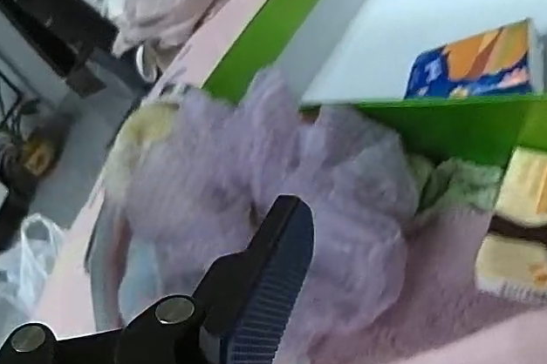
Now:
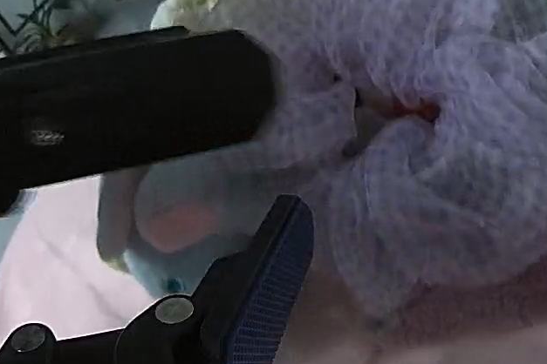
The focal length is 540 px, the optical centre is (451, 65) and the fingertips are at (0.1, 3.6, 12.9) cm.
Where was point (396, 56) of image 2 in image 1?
[267, 182]
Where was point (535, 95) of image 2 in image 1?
[358, 201]
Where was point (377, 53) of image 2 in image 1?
[255, 181]
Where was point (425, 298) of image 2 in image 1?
[324, 343]
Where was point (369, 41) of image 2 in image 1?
[249, 173]
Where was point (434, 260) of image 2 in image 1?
[313, 318]
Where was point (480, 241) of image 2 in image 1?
[341, 302]
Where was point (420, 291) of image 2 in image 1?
[318, 339]
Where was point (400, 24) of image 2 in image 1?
[266, 159]
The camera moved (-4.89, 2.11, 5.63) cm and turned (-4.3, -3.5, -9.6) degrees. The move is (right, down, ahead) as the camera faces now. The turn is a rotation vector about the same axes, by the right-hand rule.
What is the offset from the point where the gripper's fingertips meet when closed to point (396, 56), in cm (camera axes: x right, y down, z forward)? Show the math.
Same point in image 1: (267, 182)
Lens distortion: too large to triangulate
Estimated depth ≈ 14.2 cm
Right of the camera = (x - centre x) * depth / focal length = (396 - 451) * 14.2 / 540 = -1.4 cm
Down from the camera = (y - centre y) * depth / focal length = (56 - 65) * 14.2 / 540 = -0.2 cm
From the fingertips = (right, down, depth) - fingertips = (-1.4, -0.2, 14.2) - (0.1, 3.6, 12.9) = (-1.5, -3.8, 1.3) cm
Between the fingers? no
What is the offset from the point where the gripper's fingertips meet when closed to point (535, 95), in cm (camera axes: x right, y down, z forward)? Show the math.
Same point in image 1: (358, 201)
Lens distortion: small
With the camera's turn undone = (358, 201) rotated by (4.3, 3.5, 9.6) degrees = (375, 144)
Parallax in x = 375 - 535 = -160 px
Pixels from centre = 375 - 451 = -76 px
Depth = (focal length * move right - pixels from centre * move ahead) / parallax = (540 * (-4.89) - (-76) * 5.63) / (-160) = (-2640.6 - (-427.88)) / (-160) = -2212.72 / (-160) = 13.8 cm
Right of the camera = (x - centre x) * depth / focal length = (535 - 451) * 13.8 / 540 = 2.1 cm
Down from the camera = (y - centre y) * depth / focal length = (95 - 65) * 13.8 / 540 = 0.8 cm
From the fingertips = (right, down, depth) - fingertips = (2.1, 0.8, 13.8) - (0.1, 3.6, 12.9) = (2.0, -2.8, 0.9) cm
Between the fingers? no
